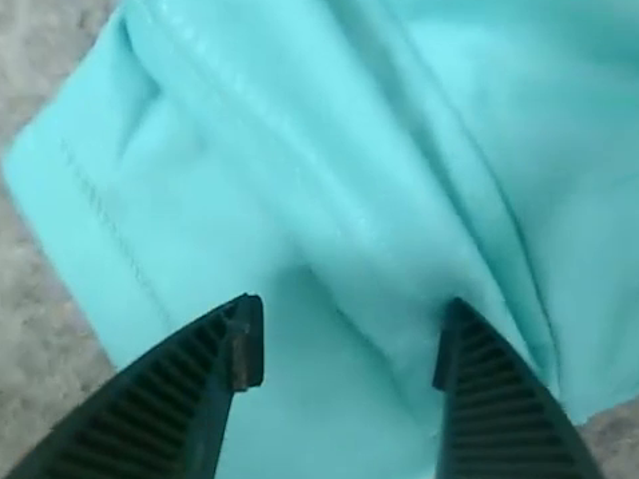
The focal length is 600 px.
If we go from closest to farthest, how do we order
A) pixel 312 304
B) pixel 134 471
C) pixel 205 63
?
pixel 134 471, pixel 205 63, pixel 312 304

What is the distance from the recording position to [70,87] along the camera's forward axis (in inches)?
4.68

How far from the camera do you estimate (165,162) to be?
0.415 ft

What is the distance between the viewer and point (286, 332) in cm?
14.3

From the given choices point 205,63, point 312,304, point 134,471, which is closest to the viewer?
point 134,471

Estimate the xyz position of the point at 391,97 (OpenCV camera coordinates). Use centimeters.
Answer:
(1.4, -2.8, 11.9)

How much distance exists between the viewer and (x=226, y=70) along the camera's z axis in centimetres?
11.9

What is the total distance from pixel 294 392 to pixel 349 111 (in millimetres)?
71

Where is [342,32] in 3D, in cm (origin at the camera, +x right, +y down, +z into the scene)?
(0.5, -4.0, 11.6)

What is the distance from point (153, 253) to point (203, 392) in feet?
0.143

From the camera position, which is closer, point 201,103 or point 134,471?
point 134,471

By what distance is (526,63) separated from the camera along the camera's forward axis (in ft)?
0.398

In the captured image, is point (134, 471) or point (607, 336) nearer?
point (134, 471)

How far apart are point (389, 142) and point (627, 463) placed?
11.8cm

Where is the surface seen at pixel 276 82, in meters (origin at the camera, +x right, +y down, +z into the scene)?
(-0.009, -0.031, 0.119)

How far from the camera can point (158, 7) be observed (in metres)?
0.115

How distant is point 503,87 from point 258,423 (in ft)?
0.319

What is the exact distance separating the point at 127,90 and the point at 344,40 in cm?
4.5

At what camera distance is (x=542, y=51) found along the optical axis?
4.79 inches

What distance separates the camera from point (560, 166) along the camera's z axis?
0.130 metres

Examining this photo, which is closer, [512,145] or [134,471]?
[134,471]

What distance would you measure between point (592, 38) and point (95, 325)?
4.87 inches

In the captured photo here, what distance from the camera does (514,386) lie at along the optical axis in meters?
0.102
